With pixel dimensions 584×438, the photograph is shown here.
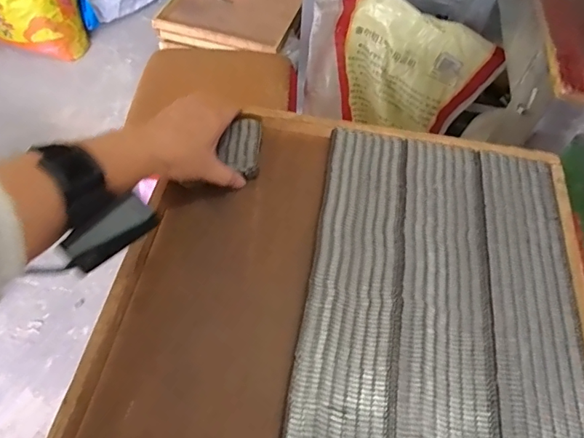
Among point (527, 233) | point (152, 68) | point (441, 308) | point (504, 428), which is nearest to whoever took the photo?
point (504, 428)

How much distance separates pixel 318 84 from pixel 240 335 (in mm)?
621

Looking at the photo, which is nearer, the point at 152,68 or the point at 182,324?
the point at 182,324

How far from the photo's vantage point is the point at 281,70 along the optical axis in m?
0.892

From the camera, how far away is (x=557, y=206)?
45.4 cm

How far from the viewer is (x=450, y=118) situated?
101.4 cm

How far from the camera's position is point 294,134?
1.632 ft

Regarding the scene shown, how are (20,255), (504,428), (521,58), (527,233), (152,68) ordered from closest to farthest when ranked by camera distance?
1. (20,255)
2. (504,428)
3. (527,233)
4. (521,58)
5. (152,68)

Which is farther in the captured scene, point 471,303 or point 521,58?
point 521,58

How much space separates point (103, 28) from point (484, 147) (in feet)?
4.992

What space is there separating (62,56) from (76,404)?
4.928 ft

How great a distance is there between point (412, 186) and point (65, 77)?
1575mm

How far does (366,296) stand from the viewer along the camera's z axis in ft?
1.320

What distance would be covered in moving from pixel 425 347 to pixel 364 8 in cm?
68.9

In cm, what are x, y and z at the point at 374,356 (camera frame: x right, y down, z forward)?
(6.6, 10.7, 37.6)

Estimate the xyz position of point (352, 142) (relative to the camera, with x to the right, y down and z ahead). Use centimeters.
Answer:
(6.6, -8.5, 48.8)

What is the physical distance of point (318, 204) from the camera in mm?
463

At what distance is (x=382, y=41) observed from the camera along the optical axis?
87.3 cm

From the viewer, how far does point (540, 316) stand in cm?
39.9

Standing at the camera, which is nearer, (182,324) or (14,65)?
(182,324)

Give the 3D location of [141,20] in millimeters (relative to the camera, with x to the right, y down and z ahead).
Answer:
(-570, -760, 1654)

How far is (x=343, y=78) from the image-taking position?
91.7 cm

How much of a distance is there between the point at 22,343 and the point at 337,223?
0.942 meters
